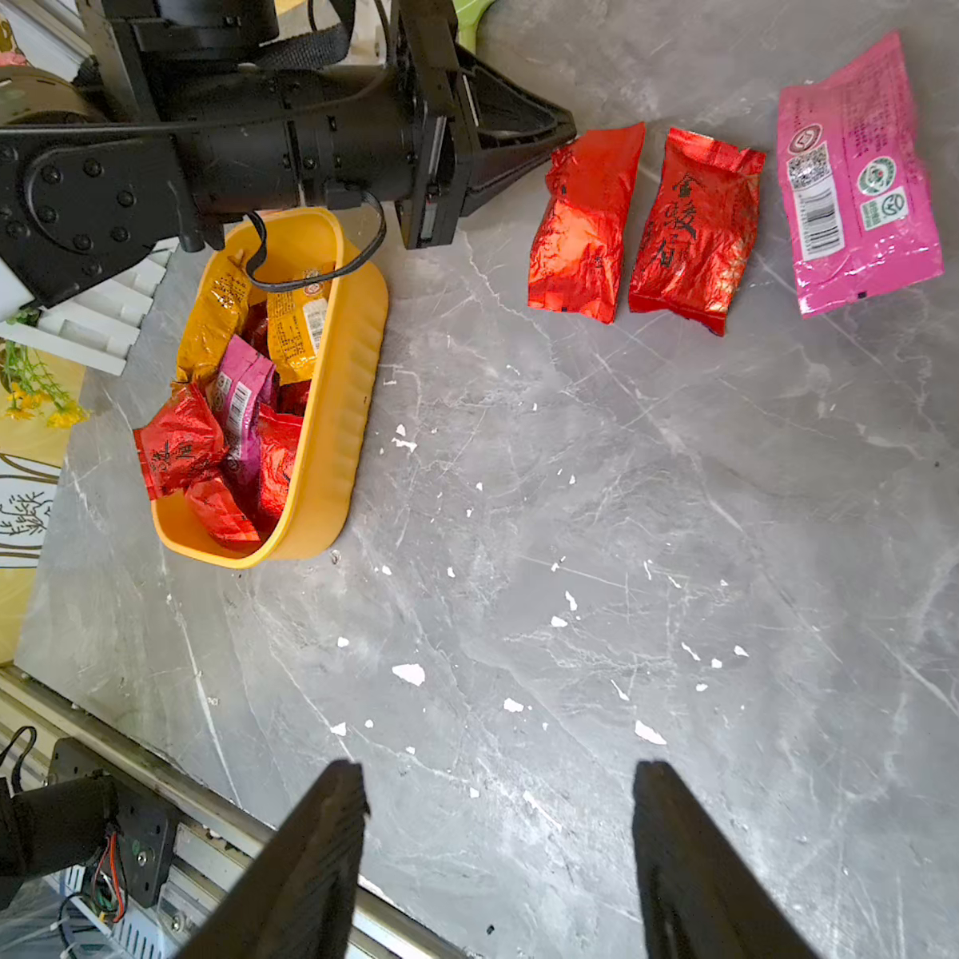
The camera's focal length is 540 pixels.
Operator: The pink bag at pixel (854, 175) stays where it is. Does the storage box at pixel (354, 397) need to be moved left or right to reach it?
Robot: Right
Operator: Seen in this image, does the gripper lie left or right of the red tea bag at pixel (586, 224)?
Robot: Left
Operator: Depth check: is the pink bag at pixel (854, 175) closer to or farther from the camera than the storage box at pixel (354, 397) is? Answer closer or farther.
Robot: Closer
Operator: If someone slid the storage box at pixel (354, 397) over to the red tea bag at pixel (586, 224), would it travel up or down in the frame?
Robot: Up
